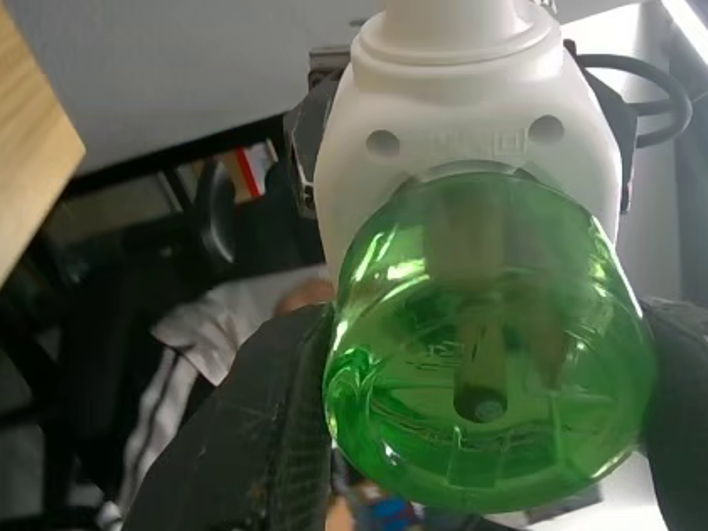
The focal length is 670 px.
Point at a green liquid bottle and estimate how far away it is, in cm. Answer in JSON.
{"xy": [491, 364], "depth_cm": 8.0}
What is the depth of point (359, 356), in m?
0.080
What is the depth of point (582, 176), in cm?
10.3
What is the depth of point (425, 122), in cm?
9.8
